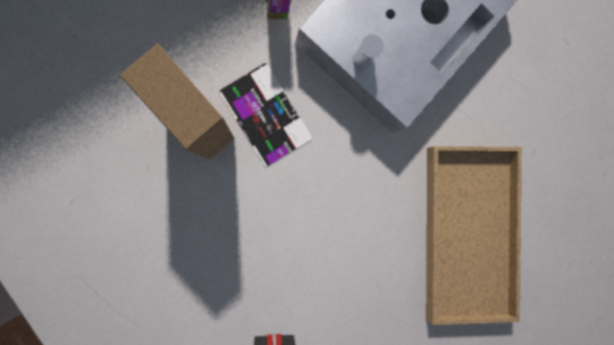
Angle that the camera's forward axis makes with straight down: 8 deg
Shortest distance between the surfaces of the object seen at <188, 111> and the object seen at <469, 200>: 8 in
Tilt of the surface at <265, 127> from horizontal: 0 deg
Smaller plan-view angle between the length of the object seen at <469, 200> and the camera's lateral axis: 90 deg
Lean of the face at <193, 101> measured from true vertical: 90 deg
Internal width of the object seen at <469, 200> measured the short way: 3 in
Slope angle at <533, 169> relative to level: 0 deg
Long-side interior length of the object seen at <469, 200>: 7 in
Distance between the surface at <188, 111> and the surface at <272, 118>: 5 in
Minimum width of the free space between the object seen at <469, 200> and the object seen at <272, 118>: 5 in
